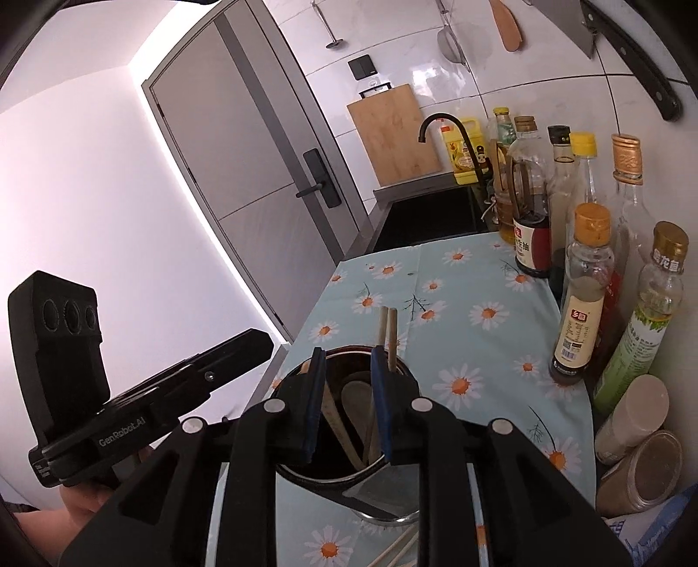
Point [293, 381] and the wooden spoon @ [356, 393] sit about five inches from each other.
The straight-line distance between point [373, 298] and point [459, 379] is ten inches.
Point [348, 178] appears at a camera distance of forty-two inches.
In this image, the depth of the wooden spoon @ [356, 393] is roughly eight inches.
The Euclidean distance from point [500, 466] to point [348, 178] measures forty-five inches.
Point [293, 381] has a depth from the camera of four inches.
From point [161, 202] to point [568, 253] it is sixty-five inches.
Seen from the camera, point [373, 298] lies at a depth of twenty-one inches.
